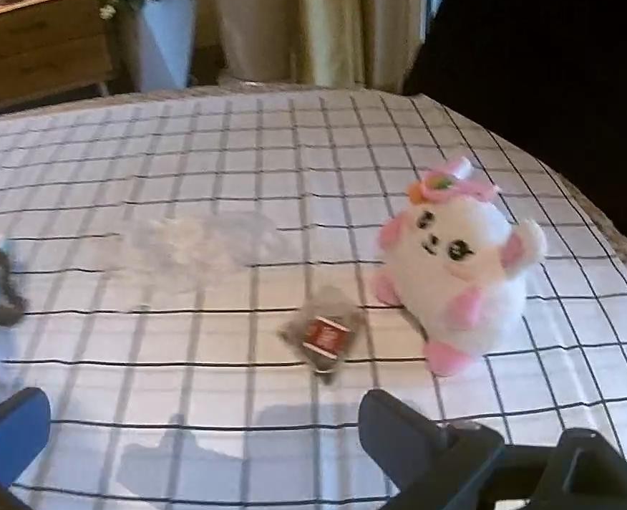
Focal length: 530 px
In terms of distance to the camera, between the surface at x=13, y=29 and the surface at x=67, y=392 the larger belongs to the surface at x=13, y=29.
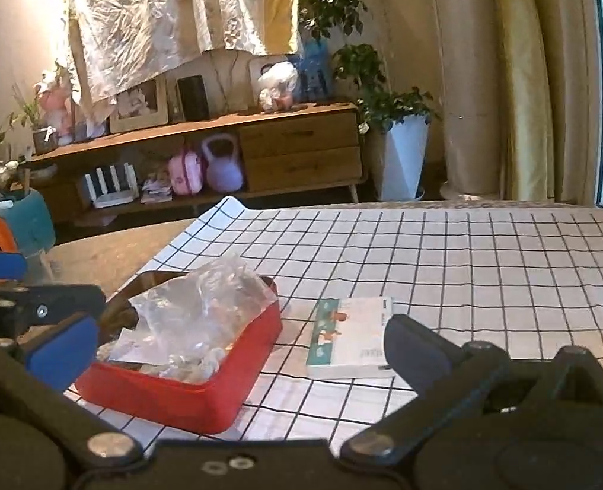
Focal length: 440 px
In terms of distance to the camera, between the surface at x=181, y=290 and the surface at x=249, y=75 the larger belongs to the surface at x=249, y=75.
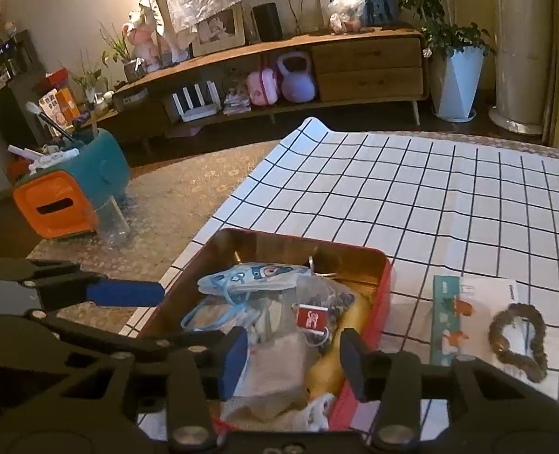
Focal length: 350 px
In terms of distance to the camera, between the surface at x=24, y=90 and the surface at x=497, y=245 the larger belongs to the surface at x=24, y=90.
